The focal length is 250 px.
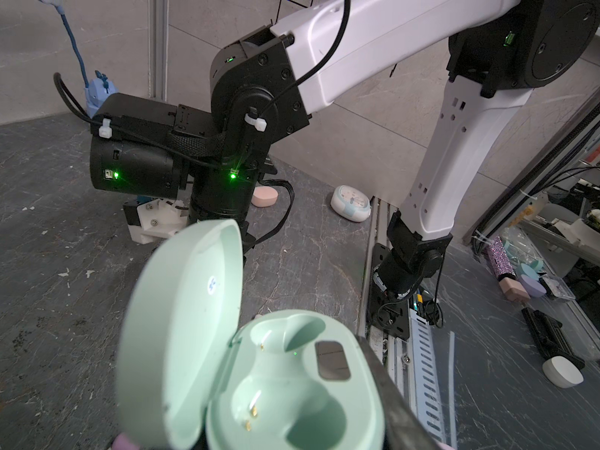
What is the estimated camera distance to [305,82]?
0.17m

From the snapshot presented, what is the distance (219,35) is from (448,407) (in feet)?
2.86

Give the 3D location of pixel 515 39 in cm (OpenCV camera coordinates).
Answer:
(17.9, -14.4, 20.4)

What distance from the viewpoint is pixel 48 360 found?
24.7 cm

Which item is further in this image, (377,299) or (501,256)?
(501,256)

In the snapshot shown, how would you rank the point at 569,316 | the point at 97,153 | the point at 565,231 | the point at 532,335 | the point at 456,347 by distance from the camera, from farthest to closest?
the point at 565,231
the point at 569,316
the point at 532,335
the point at 456,347
the point at 97,153

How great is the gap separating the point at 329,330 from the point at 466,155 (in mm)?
291

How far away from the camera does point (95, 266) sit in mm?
324

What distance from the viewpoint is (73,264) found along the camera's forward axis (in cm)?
31.6

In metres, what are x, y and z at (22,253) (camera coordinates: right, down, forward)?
(-0.337, 0.032, 0.304)

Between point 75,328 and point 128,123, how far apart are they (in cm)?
23.2

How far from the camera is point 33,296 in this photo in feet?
0.91

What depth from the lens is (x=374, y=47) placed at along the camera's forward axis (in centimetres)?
17.3

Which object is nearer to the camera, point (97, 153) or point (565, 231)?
point (97, 153)

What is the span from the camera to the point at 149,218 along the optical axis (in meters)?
0.29

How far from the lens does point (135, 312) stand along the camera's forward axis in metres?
0.05

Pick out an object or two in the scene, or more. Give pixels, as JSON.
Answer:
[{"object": "lid", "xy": [179, 331]}, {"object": "case", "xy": [273, 404]}]

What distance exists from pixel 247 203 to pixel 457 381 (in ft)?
1.31
